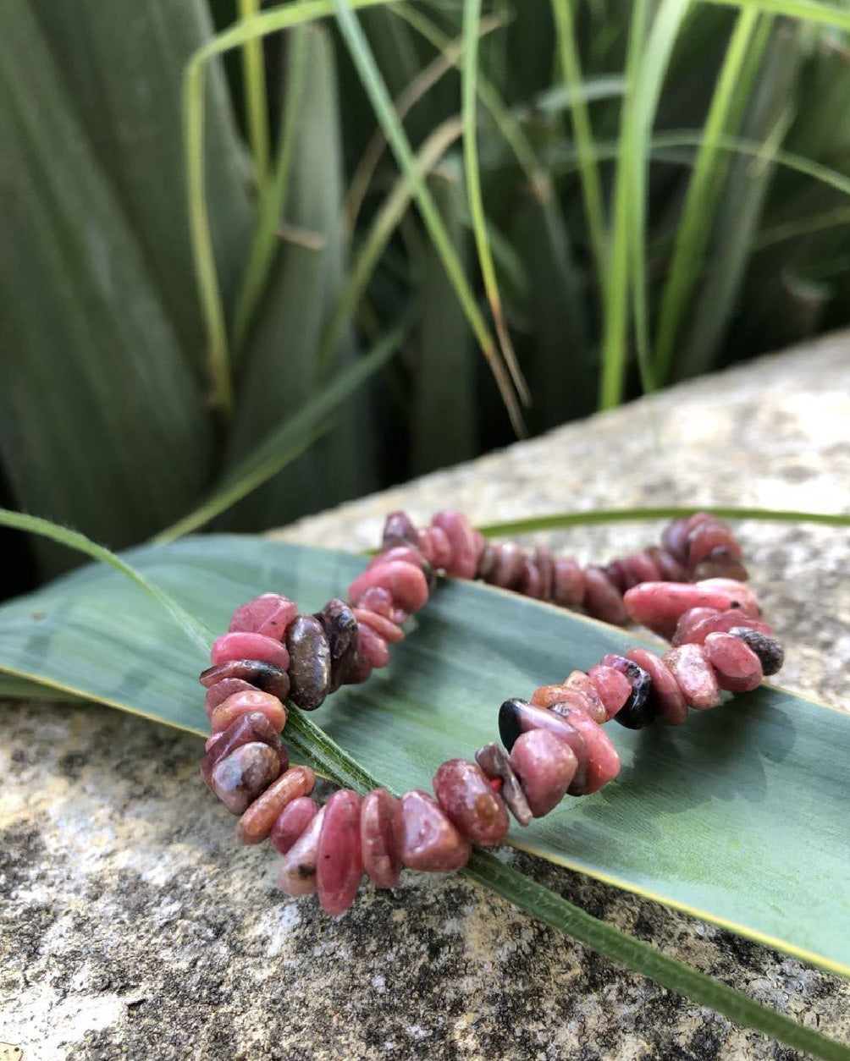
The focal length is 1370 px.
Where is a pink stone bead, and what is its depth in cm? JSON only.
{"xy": [672, 602], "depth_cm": 16.9}
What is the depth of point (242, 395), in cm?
25.1
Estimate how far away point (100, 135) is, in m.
0.228
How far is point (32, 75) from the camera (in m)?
0.215
